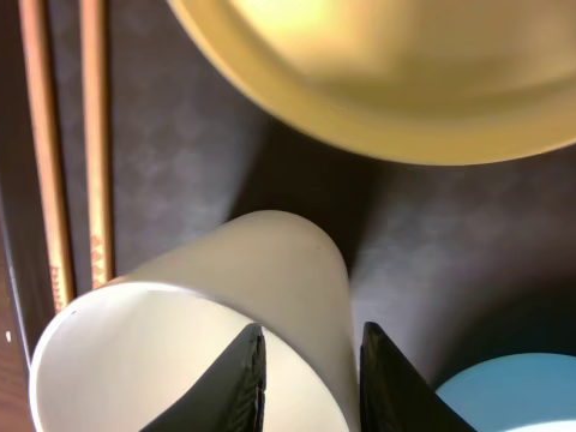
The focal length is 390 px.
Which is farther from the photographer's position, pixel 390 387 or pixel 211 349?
pixel 211 349

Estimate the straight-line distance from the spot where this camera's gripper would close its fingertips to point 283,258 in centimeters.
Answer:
2.7

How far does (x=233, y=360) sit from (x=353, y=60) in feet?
0.33

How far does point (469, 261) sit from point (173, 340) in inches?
4.34

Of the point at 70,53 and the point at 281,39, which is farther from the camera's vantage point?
the point at 70,53

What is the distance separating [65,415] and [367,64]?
134 mm

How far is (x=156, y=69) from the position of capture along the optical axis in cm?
14.8

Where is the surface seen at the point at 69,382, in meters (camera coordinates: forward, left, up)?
(0.100, 0.055, -0.042)

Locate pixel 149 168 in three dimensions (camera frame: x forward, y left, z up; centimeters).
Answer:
(16.1, 5.6, 1.9)

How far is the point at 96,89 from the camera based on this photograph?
154mm

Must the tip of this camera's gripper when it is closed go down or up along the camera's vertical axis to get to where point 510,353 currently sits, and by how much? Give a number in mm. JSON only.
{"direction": "down", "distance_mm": 21}

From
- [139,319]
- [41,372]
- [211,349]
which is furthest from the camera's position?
[211,349]

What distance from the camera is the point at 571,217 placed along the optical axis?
13.1 centimetres

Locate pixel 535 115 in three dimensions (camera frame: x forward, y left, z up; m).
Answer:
(0.121, -0.080, 0.032)

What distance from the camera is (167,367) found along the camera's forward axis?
0.425 ft

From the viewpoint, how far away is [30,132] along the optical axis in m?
0.17

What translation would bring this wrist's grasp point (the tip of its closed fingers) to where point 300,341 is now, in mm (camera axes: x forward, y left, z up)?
(-15, 2, 9)

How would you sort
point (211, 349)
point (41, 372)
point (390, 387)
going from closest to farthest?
point (390, 387) → point (41, 372) → point (211, 349)

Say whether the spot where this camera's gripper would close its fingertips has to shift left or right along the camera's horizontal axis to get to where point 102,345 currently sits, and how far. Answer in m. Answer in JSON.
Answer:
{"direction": "left", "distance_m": 0.055}

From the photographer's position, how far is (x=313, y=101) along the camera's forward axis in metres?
0.13

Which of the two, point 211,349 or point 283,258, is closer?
point 283,258

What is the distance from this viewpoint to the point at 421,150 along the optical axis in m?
0.12

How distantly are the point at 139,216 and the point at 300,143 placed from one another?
0.08 meters

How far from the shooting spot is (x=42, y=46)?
0.504ft

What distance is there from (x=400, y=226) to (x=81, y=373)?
0.11m

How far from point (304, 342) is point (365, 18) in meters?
0.10

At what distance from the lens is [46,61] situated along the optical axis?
156 mm
